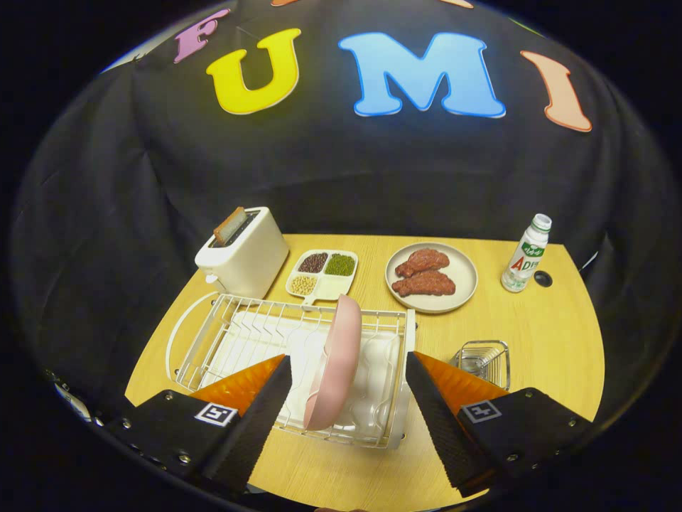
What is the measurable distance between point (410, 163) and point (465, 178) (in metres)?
0.142

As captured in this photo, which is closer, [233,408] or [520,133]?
[233,408]

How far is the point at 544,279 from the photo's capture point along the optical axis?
0.404 m

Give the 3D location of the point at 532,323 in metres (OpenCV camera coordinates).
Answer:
(0.380, 0.151, 0.327)

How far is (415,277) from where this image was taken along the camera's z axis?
47.8cm

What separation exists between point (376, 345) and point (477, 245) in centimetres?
42.2

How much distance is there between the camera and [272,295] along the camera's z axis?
0.526 meters

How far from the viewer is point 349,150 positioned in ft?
1.670

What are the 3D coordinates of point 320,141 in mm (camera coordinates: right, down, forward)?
(-52, -321, 507)

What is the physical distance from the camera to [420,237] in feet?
2.059

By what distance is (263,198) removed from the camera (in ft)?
2.183

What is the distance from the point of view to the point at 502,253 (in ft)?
1.693

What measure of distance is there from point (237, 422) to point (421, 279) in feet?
1.509

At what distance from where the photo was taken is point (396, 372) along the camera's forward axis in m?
0.322

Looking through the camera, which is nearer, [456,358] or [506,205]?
[456,358]

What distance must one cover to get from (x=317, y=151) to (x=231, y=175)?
296 millimetres

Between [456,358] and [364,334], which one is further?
[364,334]
